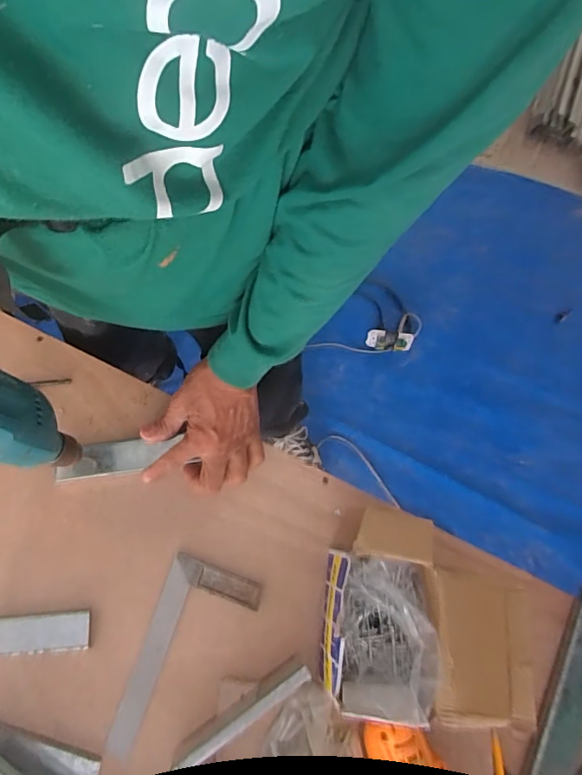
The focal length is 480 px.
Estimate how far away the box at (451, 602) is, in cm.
46.4
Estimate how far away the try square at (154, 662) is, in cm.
49.9
